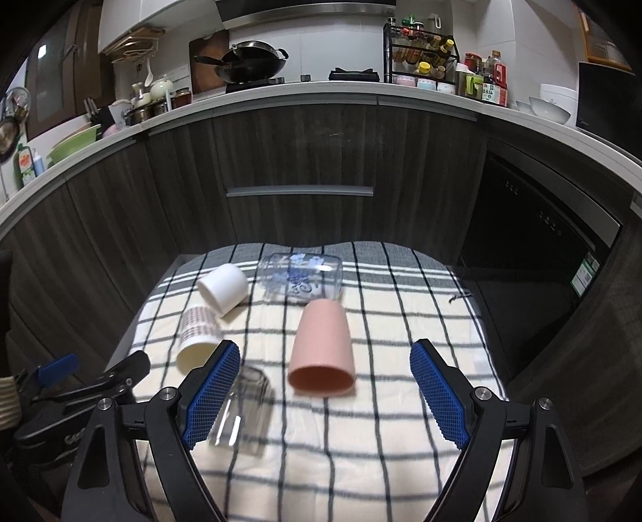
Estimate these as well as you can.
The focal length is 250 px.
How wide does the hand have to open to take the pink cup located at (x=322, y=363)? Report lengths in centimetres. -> Close to 6.4 cm.
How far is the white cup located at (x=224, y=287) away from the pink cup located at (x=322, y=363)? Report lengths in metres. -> Approximately 0.194 m.
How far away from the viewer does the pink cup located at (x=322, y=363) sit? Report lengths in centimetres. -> Somewhere near 23.2 cm.
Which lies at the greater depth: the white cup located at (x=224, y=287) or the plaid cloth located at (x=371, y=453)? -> That would be the white cup.
